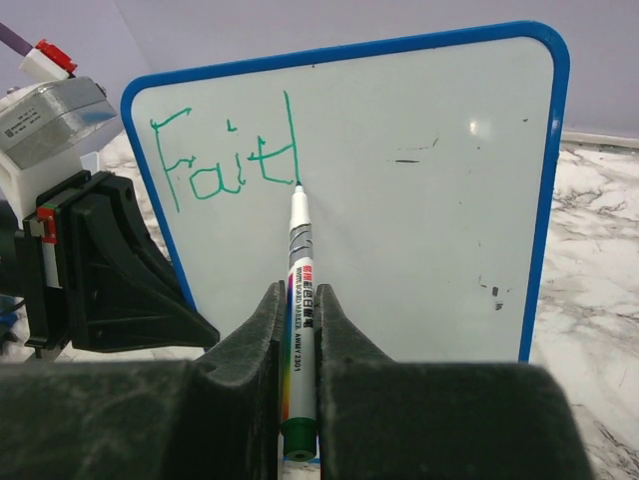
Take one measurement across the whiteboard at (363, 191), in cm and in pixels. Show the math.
Physical size ≈ 20.7 cm
Endpoints: (149, 191), (551, 191)
Size in pixels = 551 - 149 = 402 px
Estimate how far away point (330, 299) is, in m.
0.13
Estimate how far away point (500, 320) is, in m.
0.22
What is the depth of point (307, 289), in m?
0.14
